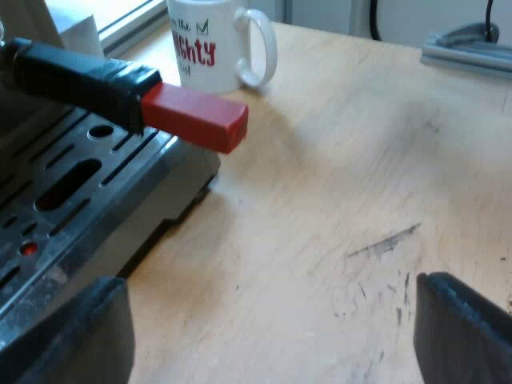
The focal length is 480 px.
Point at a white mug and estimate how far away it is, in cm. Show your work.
Location: (210, 28)
Endpoints: (174, 46), (276, 46)
Size in pixels = 276 - 174 = 102 px
Real size ~ 10.6 cm
Distance = focal length * real size / size in pixels = 480 * 10.6 / 102 = 49.9 cm
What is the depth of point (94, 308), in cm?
9.7
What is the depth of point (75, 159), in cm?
34.4
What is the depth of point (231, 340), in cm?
30.2
